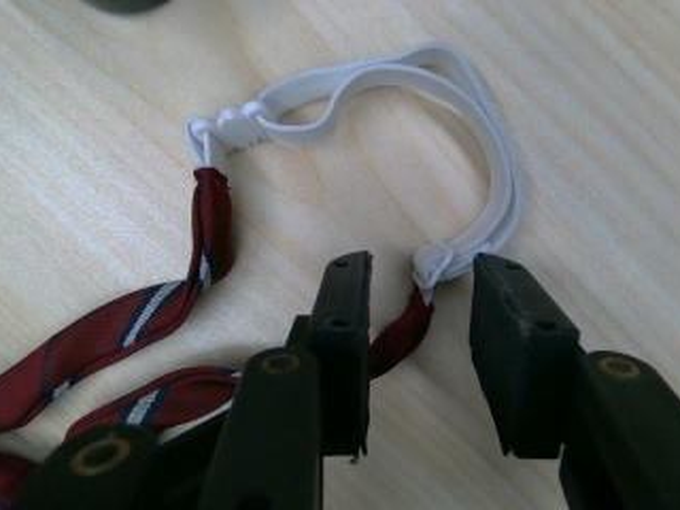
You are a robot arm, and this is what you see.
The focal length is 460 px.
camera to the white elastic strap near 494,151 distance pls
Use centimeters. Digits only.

11

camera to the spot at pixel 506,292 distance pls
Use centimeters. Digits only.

8

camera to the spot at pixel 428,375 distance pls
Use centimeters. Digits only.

12

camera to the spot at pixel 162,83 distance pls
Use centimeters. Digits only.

12

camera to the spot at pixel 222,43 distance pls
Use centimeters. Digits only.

12

